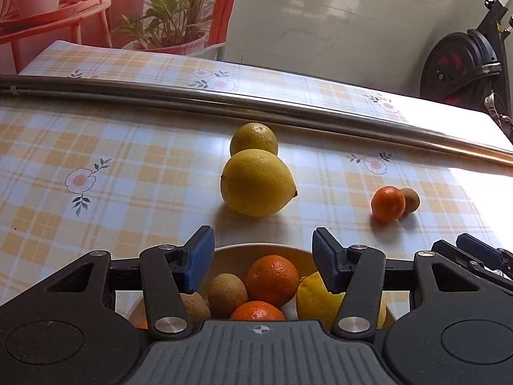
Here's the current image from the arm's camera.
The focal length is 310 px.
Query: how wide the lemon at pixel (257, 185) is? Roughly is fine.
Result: 2 inches
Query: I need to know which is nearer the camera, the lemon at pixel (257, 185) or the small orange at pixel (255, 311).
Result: the small orange
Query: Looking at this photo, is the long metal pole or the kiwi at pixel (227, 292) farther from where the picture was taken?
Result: the long metal pole
